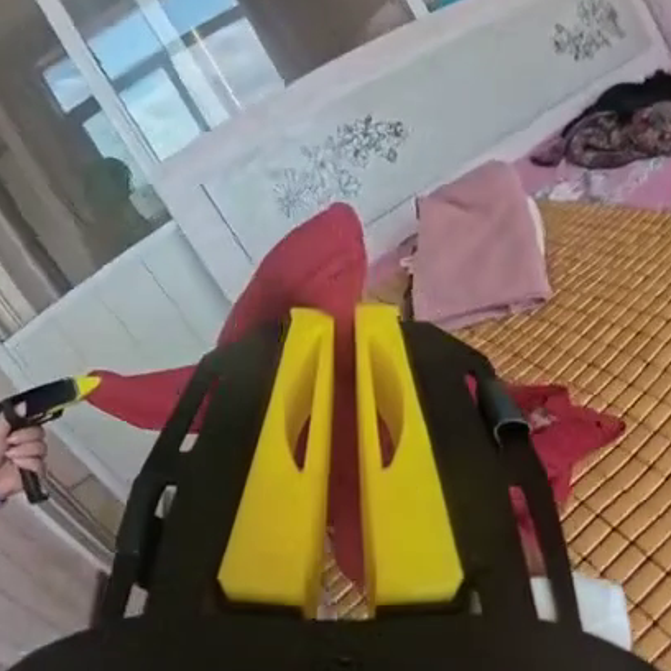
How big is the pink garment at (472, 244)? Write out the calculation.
Real size: about 23.8 cm
Edge pixels: (413, 260), (539, 227)
Size in the image = sqrt((539 - 413)^2 + (260 - 227)^2) = 130 px
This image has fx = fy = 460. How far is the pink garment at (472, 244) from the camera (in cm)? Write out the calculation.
Depth = focal length * real size / size in the image = 460 * 23.8 / 130 = 84.2 cm
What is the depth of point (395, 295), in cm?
103.6
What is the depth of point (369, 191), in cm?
121.3
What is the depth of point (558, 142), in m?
1.257
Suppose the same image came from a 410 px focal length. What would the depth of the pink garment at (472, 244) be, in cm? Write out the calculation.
Depth = focal length * real size / size in the image = 410 * 23.8 / 130 = 75.1 cm
